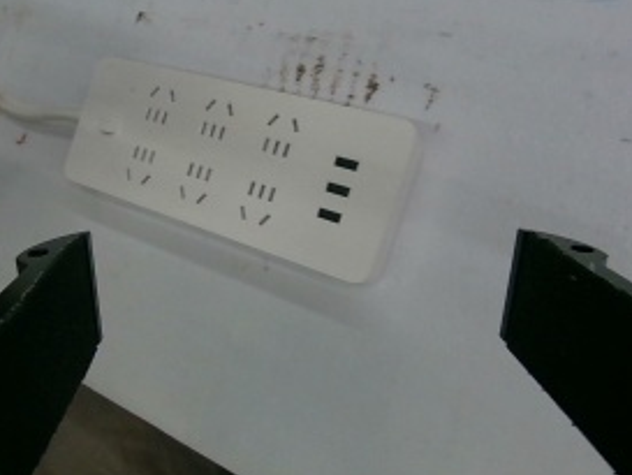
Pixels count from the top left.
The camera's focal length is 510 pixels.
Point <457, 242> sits 27 cm from the camera.
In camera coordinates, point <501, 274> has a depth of 26 cm.
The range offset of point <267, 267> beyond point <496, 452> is 4 cm.
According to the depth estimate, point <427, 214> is 28 cm from the camera.
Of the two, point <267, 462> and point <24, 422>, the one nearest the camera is point <24, 422>.
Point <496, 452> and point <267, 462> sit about 12 cm from each other.
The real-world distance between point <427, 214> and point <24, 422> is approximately 24 cm.
